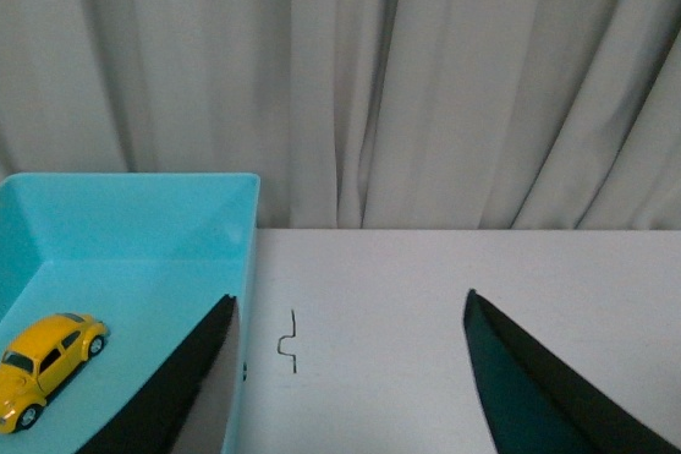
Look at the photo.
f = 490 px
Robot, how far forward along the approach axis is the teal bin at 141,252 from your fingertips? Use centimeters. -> About 33.0 centimeters.
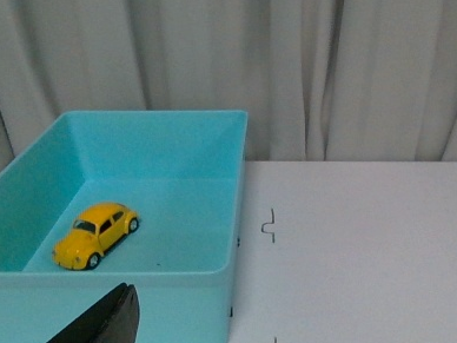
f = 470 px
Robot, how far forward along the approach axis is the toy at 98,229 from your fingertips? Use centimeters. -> About 32.0 centimeters.
